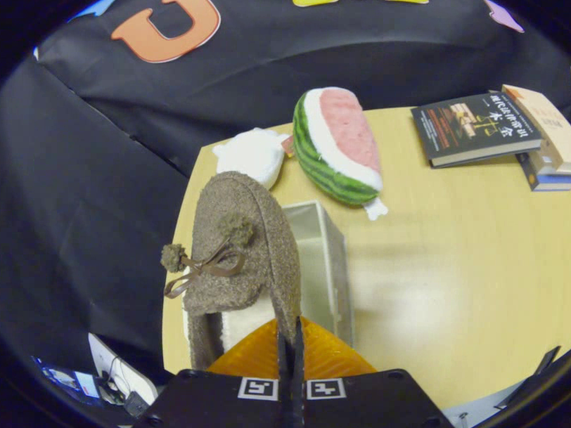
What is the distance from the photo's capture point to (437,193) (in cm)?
36.1

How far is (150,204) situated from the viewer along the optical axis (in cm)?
81.2

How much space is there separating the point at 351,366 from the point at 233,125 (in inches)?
31.96

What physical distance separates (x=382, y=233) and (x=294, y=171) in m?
0.252

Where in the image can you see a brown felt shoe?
(240, 258)

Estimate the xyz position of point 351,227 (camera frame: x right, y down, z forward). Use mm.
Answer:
(121, 28, 403)

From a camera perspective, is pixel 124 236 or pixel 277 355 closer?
pixel 277 355

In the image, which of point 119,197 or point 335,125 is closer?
point 335,125

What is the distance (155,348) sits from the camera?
0.771m

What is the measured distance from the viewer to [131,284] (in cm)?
72.8

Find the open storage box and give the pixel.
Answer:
[328, 264]

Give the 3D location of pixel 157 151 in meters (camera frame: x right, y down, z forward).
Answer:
(-0.552, -0.307, 0.822)

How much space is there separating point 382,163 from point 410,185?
85mm

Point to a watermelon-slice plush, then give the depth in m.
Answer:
[338,146], 0.346 m

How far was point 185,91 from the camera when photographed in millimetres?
568

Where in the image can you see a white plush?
(251, 155)

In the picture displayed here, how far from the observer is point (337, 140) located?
1.141 feet

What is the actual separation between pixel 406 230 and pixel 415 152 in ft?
0.685

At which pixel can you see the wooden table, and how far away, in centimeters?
[475,258], 28.0 centimeters

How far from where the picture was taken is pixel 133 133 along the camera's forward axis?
2.308 ft

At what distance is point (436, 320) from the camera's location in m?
0.264

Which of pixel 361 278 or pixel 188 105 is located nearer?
pixel 361 278
